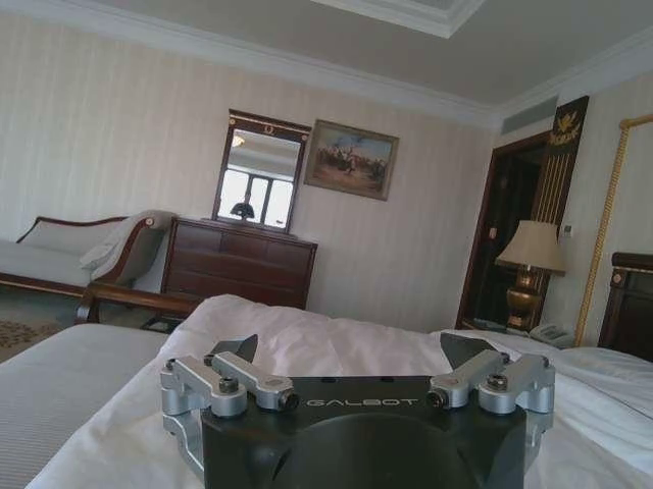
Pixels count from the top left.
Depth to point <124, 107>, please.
11.2 feet
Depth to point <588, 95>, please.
9.1 feet
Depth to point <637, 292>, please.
6.8 feet
